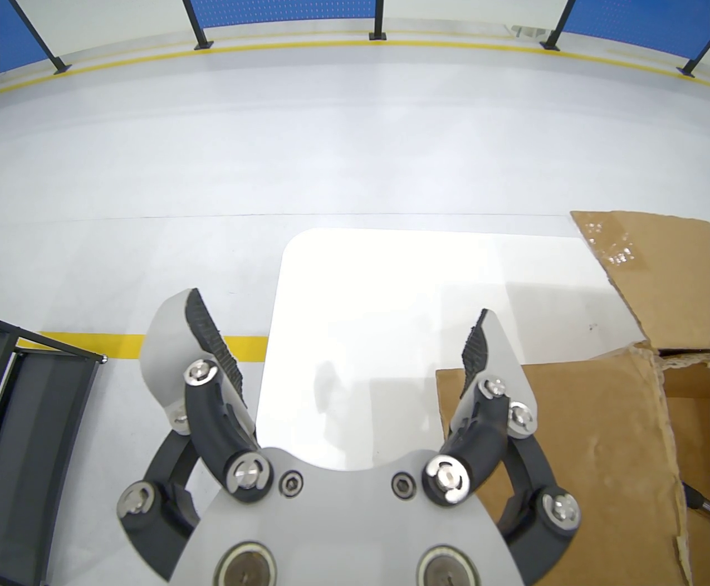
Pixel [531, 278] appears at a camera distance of 0.35 m.
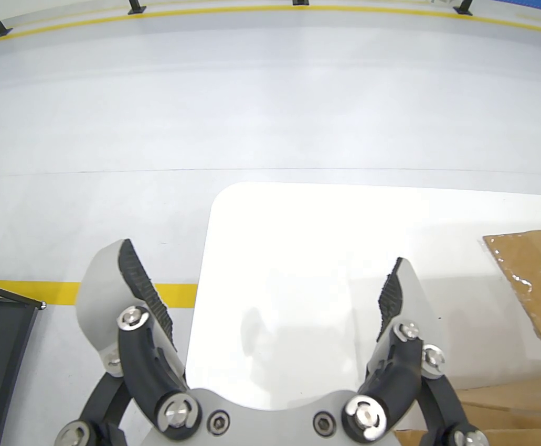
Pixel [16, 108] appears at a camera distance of 1.60 m.
